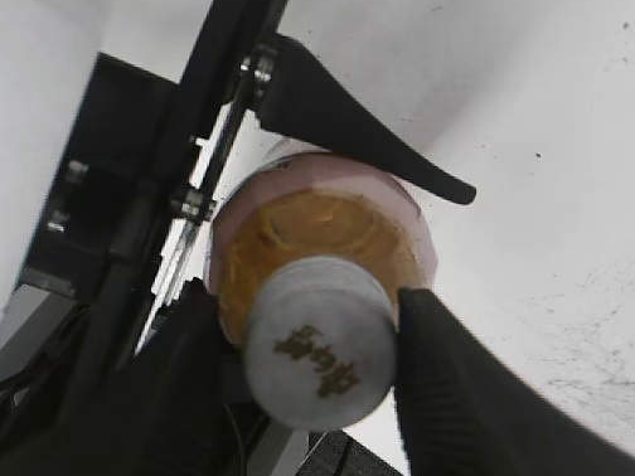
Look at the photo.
the cap located at (x=321, y=341) z distance from camera ... 11 centimetres.
3D distance between the cap located at (x=321, y=341) and point (x=471, y=248) ... 23 centimetres.
far object point (x=92, y=113) vs point (x=483, y=77) ... Point (x=483, y=77).
point (x=416, y=256)–point (x=483, y=77) distance ... 18 centimetres.
point (x=329, y=363) depth from viewpoint ... 11 centimetres.
range point (x=329, y=363) to point (x=92, y=113) ... 8 centimetres.
depth to point (x=471, y=248) ... 32 centimetres.
